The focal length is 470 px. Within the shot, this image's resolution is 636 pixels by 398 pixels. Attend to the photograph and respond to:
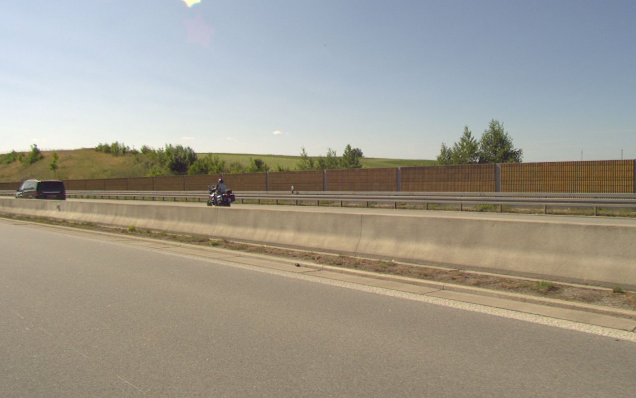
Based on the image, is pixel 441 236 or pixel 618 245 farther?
pixel 441 236

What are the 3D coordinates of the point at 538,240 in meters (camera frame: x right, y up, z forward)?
(3.26, -0.60, 6.75)

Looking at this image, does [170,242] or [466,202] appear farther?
[466,202]

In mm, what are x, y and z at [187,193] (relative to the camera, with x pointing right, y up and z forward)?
(-11676, 553, 43533)

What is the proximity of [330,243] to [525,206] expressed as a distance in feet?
51.0

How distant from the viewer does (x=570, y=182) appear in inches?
796

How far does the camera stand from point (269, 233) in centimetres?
1115

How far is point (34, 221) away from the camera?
21992 millimetres

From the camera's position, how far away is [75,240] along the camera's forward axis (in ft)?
45.6

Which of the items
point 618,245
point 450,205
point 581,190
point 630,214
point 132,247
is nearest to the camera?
point 618,245

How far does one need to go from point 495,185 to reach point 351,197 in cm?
949

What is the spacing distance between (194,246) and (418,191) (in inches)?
654

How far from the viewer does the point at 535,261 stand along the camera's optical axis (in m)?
6.68

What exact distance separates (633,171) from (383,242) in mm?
15346

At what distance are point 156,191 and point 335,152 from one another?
19815mm

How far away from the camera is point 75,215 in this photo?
65.9 feet

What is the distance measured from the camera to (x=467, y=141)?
29.2 meters

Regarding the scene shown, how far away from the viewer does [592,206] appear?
18.1 metres

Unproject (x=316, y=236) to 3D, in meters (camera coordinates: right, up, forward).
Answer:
(-0.02, -0.77, 10.03)

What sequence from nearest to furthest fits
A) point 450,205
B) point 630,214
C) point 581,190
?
point 630,214
point 581,190
point 450,205

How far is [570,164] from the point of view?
20.1 meters

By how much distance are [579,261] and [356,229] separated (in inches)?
162

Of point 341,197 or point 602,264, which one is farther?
point 341,197
